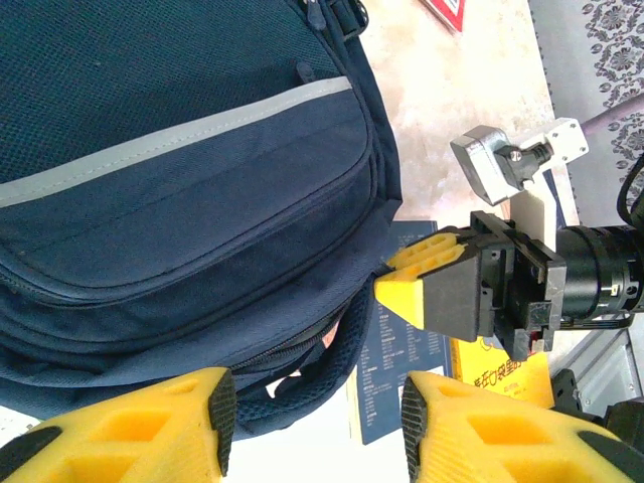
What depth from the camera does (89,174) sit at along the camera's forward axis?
0.529ft

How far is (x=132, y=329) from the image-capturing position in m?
0.171

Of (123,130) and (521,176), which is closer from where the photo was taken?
(123,130)

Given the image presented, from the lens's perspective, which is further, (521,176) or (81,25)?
(521,176)

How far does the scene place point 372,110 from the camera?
295 mm

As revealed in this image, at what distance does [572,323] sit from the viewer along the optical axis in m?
0.248

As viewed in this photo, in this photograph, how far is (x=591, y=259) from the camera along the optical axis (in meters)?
0.232

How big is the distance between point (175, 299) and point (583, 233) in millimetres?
240

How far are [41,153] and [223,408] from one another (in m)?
0.147

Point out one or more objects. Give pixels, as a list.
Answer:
- mesh strap (347, 333)

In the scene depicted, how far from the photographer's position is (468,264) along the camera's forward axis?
9.05 inches

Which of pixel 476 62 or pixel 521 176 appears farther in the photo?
pixel 476 62

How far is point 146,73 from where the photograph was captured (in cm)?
20.0

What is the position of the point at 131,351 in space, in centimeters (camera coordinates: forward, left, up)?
(16.8, 7.9, -4.6)

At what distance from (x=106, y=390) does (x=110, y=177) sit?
91 millimetres

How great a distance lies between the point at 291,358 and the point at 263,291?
38 mm

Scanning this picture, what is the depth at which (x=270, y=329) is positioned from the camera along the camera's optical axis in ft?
0.603

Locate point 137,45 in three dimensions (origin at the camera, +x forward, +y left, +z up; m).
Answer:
(0.201, 0.091, 0.102)
